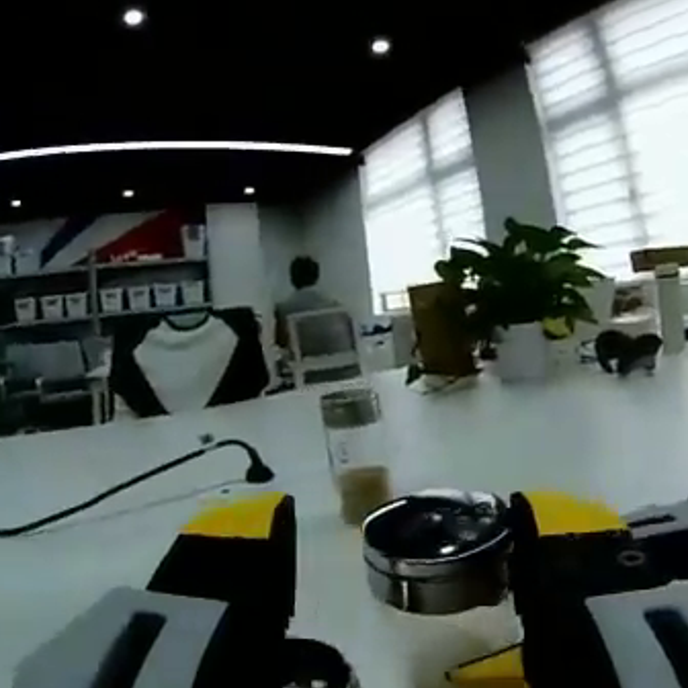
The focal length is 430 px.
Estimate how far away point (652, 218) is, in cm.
211.2
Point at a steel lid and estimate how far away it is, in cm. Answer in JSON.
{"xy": [426, 535], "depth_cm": 12.4}
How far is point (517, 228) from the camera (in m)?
0.97
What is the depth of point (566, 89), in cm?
242.5
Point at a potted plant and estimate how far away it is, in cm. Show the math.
Location: (523, 285)
Edge pixels: (467, 328), (586, 264)
Size in the image = √((586 − 467)² + (328 − 264)²) = 135 px
True size ≈ 30.9 cm
Depth = focal length × true size ÷ size in the image = 430 × 30.9 ÷ 135 = 98.4 cm
